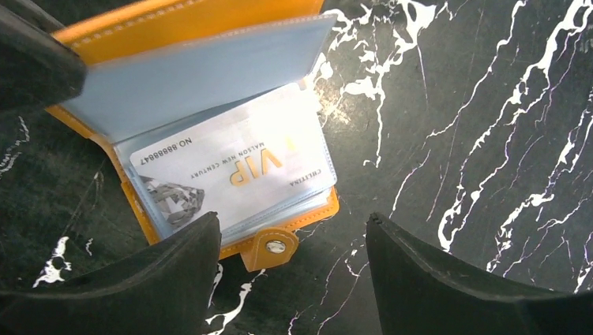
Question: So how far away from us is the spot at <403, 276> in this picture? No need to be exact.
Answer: Estimated at 10 cm.

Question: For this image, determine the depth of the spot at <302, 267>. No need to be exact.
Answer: The depth is 21 cm.

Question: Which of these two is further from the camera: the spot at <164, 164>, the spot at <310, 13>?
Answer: The spot at <164, 164> lies farther out.

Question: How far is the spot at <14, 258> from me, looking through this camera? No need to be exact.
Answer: Around 17 cm.

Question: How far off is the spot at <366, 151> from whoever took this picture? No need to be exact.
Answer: 20 cm.

